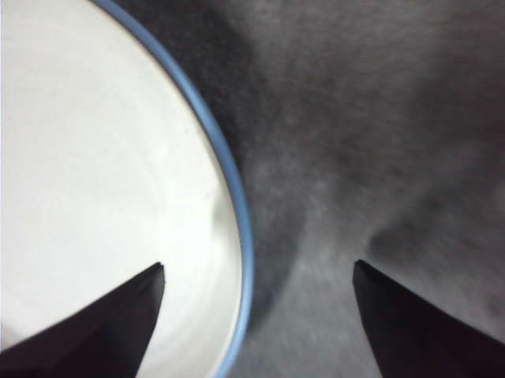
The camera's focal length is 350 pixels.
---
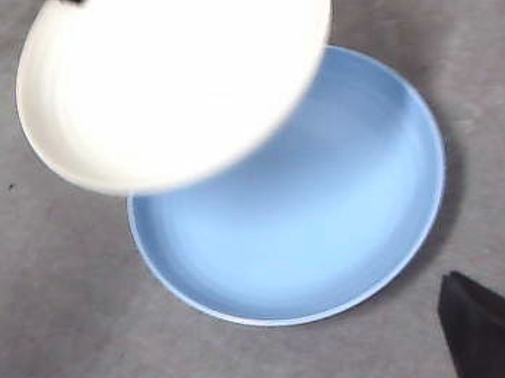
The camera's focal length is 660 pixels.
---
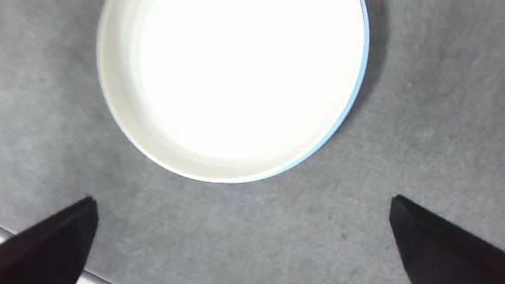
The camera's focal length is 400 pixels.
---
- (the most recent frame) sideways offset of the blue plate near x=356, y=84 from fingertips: 0.07 m right
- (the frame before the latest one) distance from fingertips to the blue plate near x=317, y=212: 0.30 m
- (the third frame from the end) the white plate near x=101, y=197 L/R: left
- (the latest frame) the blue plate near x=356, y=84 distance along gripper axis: 0.15 m
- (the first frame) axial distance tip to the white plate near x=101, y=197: 0.04 m
